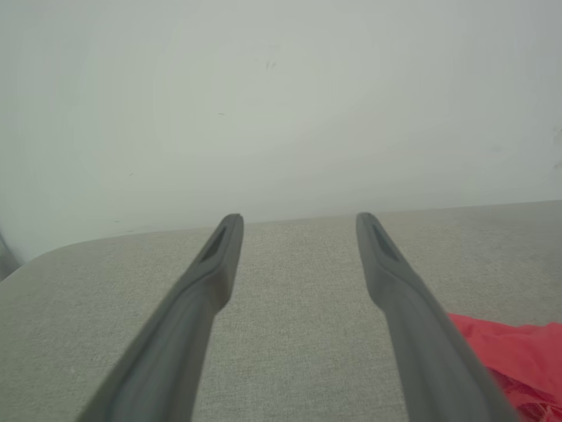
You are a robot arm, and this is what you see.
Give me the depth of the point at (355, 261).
364 mm
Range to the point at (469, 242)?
383 mm
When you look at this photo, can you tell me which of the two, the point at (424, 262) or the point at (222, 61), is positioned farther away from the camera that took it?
the point at (222, 61)
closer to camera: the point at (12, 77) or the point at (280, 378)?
the point at (280, 378)
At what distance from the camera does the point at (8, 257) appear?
731 mm
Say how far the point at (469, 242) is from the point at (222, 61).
533 mm
